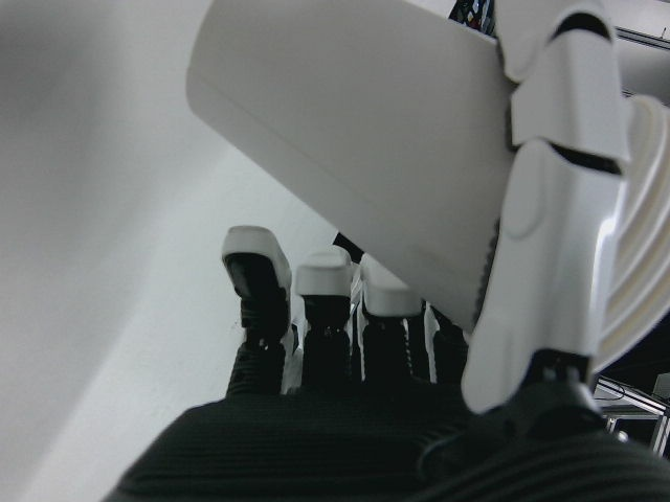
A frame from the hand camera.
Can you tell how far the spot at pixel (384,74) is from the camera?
4 in.
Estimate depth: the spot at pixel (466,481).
3 in.
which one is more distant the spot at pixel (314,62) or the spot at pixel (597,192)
The spot at pixel (314,62).
